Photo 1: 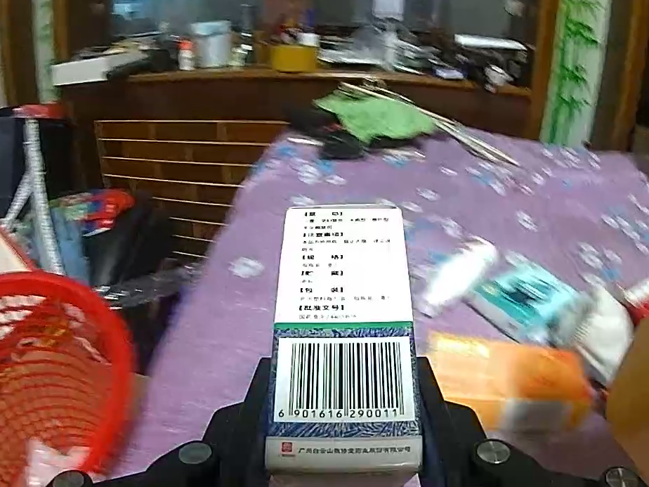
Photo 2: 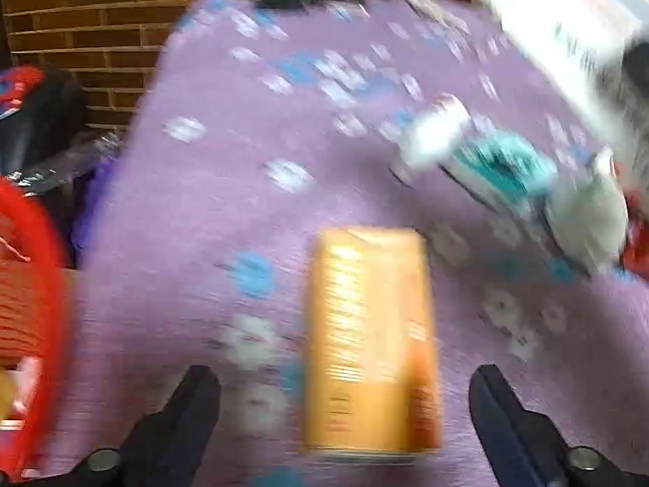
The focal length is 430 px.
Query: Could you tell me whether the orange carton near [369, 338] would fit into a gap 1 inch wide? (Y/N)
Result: N.
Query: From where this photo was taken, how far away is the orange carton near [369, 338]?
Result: 6.5 inches.
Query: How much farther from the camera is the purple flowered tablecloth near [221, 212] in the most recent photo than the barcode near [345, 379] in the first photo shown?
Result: 4.9 inches.
